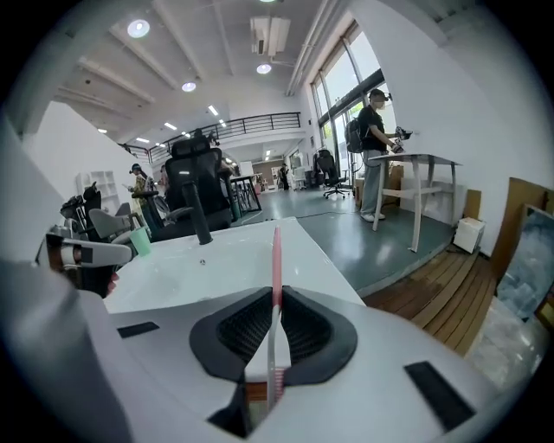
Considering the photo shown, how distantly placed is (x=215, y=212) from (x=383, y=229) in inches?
66.96

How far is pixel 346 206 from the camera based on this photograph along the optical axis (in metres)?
2.211

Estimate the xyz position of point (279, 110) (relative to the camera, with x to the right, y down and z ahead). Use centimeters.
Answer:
(6.9, -498.5, 480.9)

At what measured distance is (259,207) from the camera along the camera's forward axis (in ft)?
8.467

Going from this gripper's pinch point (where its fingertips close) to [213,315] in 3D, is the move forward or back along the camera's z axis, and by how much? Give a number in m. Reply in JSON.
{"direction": "back", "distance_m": 0.046}

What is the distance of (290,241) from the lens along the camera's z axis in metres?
0.310

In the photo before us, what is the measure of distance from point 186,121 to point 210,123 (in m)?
1.196

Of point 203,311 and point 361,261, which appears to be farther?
point 361,261

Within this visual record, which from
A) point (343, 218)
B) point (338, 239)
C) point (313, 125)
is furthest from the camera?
point (313, 125)

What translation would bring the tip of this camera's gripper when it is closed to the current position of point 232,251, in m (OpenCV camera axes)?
(-0.108, 0.022, 0.214)

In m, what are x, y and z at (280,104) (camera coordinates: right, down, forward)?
(0.147, -5.273, 4.703)

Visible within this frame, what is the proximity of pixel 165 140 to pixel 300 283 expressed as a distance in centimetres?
786.2

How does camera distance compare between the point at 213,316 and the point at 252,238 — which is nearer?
the point at 213,316

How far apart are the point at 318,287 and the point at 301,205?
269.2cm

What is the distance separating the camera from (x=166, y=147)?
4.557 m

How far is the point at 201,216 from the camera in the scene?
1.163 feet

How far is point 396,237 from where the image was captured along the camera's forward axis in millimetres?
1004

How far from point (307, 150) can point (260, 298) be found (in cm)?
631.6

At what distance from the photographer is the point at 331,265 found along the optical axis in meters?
0.208

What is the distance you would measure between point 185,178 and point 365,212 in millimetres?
2028

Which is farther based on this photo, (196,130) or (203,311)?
(196,130)

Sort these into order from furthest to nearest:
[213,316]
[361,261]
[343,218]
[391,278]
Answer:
[343,218] → [361,261] → [391,278] → [213,316]

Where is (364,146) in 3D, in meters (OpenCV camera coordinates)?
(0.971, -0.840, 1.184)

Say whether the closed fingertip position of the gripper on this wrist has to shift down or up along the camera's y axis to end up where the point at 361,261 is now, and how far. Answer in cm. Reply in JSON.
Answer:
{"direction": "down", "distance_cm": 24.4}

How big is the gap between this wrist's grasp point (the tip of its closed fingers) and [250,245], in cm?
23.7

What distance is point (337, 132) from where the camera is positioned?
3.622 meters

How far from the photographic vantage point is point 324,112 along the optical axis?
3.822 metres
